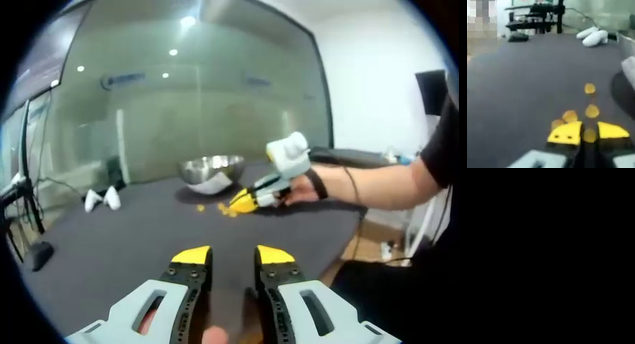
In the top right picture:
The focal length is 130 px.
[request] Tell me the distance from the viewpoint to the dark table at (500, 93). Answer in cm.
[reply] That's 18.9 cm.
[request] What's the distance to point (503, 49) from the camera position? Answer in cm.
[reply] Approximately 40.2 cm.
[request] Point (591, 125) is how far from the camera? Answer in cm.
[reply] Estimated at 12.7 cm.
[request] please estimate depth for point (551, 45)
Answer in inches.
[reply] 16.4 in.
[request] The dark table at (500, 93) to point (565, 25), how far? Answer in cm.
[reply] Close to 128.8 cm.
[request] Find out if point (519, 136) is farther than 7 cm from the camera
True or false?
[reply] True
